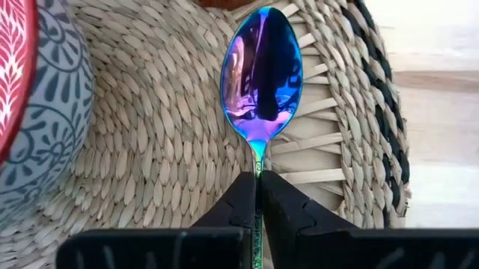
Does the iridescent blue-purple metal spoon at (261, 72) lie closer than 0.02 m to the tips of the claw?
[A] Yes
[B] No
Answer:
B
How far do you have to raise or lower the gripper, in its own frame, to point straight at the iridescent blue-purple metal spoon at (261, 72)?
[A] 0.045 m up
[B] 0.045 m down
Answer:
A
